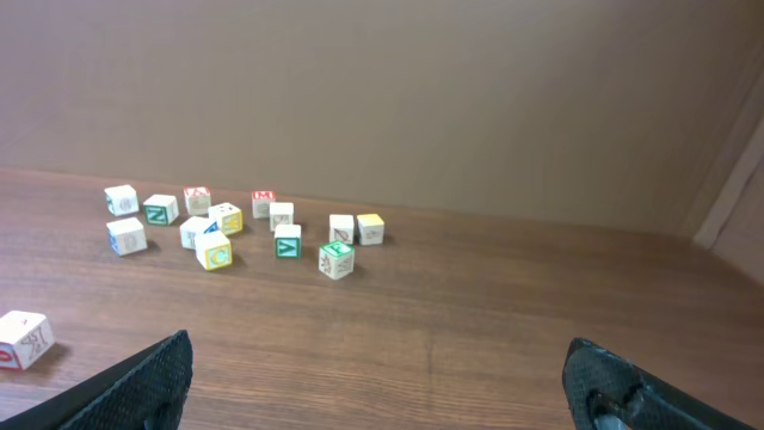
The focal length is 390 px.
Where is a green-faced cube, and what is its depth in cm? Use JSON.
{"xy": [336, 256], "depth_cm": 42.8}
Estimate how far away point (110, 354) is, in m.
0.31
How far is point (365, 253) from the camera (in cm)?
49.4
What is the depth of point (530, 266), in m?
0.51
